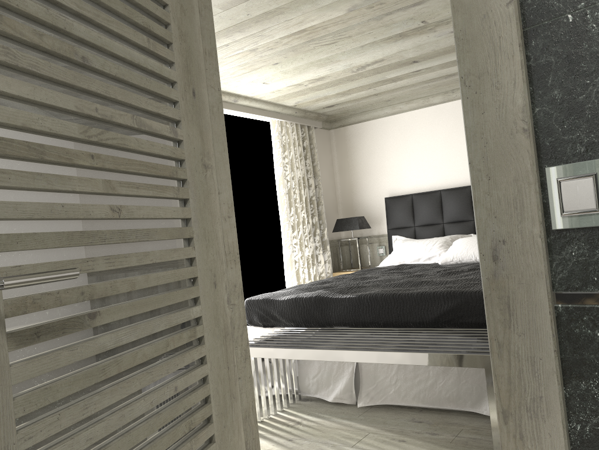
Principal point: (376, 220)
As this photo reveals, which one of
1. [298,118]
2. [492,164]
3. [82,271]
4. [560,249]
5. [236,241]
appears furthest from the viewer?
[298,118]

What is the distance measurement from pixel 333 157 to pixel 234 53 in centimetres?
315

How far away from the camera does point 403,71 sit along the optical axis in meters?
5.20

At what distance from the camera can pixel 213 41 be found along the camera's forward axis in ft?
6.55

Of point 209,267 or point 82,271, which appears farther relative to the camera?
point 209,267

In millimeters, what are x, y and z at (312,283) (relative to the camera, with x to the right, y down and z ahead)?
(-582, 574, 4683)

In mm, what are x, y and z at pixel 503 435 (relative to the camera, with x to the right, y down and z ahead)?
(283, 475, 1138)

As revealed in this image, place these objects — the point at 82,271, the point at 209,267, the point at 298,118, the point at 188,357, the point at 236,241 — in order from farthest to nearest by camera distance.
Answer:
the point at 298,118 → the point at 236,241 → the point at 209,267 → the point at 188,357 → the point at 82,271

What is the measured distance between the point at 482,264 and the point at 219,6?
9.59 feet

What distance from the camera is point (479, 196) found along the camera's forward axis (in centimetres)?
114

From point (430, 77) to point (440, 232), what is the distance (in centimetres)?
189

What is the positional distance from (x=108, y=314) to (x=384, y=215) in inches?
223

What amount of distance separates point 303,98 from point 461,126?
1946mm

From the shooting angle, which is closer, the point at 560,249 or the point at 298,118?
the point at 560,249

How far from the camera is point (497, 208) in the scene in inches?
43.8

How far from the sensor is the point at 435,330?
324 centimetres

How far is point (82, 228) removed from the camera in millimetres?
1255

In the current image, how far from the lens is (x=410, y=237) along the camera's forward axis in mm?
6521

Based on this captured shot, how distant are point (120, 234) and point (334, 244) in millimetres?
5728

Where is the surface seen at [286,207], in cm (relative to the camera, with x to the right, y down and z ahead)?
(-107, -17, 610)

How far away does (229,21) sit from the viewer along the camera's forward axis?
3.58m

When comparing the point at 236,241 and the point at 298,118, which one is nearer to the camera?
the point at 236,241

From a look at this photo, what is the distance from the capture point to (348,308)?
12.2ft
